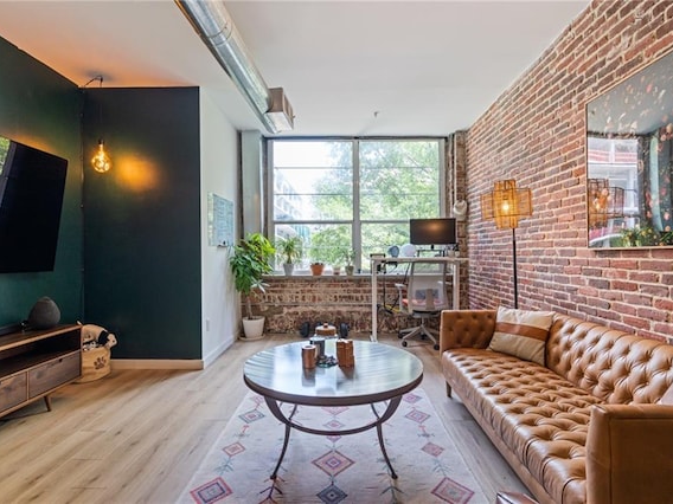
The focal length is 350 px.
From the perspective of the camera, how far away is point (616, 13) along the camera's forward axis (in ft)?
6.99

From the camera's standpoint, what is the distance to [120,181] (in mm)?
3576

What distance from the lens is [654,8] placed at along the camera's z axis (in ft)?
6.10

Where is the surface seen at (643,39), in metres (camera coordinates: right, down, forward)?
(1.69, -1.17, 1.93)

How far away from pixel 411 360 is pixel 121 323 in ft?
9.78

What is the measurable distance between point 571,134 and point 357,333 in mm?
3510

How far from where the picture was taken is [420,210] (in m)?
5.38

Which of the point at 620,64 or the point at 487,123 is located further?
the point at 487,123

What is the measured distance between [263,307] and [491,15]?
13.9ft

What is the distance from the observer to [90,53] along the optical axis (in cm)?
298

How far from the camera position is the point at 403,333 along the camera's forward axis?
4768 millimetres

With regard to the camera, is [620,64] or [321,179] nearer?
[620,64]

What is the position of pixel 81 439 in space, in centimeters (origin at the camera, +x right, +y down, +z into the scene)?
(-161, 118, 225)

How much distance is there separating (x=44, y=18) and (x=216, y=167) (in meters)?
1.87

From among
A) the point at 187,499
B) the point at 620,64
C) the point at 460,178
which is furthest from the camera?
the point at 460,178

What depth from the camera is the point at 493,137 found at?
4.12 m

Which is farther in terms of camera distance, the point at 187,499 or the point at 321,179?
the point at 321,179

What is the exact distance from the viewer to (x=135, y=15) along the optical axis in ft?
8.17

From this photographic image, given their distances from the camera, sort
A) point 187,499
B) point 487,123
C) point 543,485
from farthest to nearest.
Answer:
point 487,123 > point 187,499 > point 543,485

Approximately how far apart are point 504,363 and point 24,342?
328 cm

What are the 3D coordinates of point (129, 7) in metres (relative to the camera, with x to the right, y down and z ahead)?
(-1.40, -1.65, 2.41)

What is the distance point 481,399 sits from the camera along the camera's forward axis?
77.4 inches

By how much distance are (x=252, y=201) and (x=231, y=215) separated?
49 cm
